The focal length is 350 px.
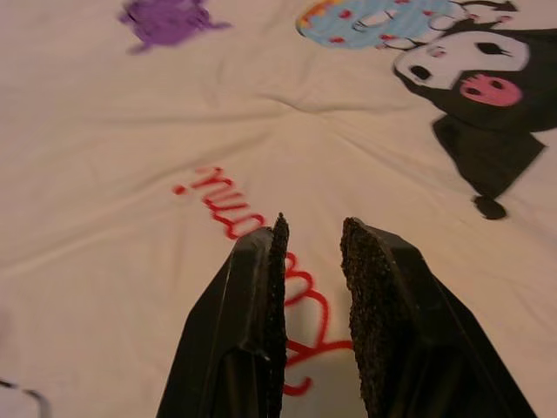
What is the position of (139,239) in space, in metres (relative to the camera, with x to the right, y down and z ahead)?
(-0.074, 0.018, 0.185)

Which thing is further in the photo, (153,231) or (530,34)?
(530,34)

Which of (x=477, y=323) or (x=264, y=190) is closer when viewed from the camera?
(x=477, y=323)

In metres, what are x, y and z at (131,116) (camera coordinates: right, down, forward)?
(-0.106, -0.064, 0.249)

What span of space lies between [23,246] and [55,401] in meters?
0.086

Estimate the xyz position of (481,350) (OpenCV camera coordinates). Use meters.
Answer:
(0.037, 0.026, 0.063)

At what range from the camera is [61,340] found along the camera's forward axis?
0.156 m

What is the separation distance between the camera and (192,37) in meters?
0.310

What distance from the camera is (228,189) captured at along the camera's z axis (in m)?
0.203

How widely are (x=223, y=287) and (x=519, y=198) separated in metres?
0.181

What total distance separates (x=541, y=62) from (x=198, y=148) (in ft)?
0.816

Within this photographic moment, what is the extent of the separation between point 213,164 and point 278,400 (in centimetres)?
16.4

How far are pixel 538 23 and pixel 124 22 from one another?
14.02 inches

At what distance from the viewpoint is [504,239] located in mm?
172

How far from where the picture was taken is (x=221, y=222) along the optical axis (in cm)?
18.9

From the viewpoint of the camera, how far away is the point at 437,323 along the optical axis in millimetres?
63

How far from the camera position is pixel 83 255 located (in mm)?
181

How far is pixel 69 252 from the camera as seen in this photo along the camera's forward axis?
0.598 ft

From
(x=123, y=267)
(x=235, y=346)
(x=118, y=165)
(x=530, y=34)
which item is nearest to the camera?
(x=235, y=346)

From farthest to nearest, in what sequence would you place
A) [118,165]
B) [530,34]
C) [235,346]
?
1. [530,34]
2. [118,165]
3. [235,346]

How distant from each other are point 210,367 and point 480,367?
0.153 feet

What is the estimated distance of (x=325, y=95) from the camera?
0.827 ft

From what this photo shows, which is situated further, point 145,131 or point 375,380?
point 145,131
